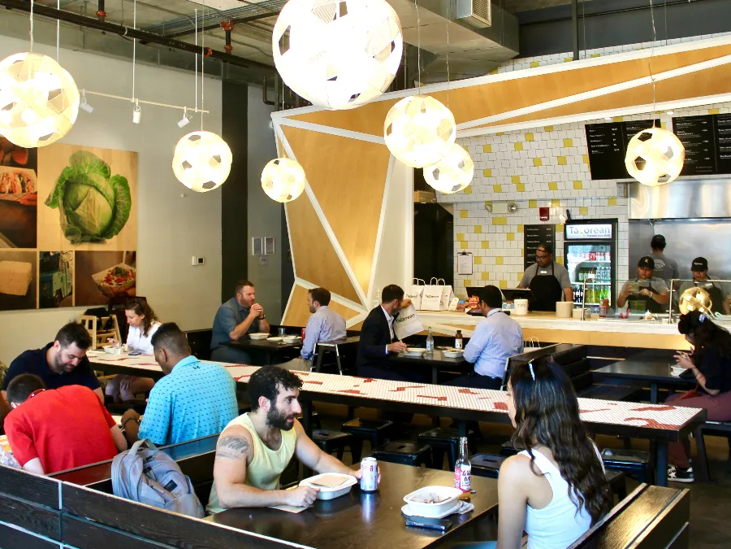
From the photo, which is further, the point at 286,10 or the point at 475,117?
the point at 475,117

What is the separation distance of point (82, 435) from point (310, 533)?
4.19 ft

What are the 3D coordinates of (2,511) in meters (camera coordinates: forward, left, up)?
(2.95, 1.38, -0.90)

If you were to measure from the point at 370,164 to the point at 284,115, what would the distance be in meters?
1.43

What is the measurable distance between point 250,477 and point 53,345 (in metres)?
1.99

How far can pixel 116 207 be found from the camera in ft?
35.0

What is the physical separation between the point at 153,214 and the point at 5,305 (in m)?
2.59

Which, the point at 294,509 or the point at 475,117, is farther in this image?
the point at 475,117

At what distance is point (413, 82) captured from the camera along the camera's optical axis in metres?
10.9

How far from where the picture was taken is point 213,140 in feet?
20.0

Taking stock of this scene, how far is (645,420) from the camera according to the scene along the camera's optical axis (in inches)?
172

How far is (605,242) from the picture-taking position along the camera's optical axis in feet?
35.5

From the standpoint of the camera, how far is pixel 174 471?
2.77 m

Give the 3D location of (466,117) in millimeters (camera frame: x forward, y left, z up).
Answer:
(9226, -1160, 1805)

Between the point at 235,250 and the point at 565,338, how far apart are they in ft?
19.3

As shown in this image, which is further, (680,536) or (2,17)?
(2,17)

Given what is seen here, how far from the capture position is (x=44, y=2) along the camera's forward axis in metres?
9.09

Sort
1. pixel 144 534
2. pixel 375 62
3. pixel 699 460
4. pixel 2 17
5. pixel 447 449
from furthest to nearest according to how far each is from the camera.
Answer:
pixel 2 17 > pixel 699 460 > pixel 447 449 > pixel 375 62 > pixel 144 534

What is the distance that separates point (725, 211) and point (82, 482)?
9064mm

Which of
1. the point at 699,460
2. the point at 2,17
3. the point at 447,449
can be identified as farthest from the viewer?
the point at 2,17

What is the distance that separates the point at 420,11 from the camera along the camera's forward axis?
24.5ft

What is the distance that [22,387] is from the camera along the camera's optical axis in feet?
12.1

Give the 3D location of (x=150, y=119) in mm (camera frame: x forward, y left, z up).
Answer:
(11173, 3056, 2207)
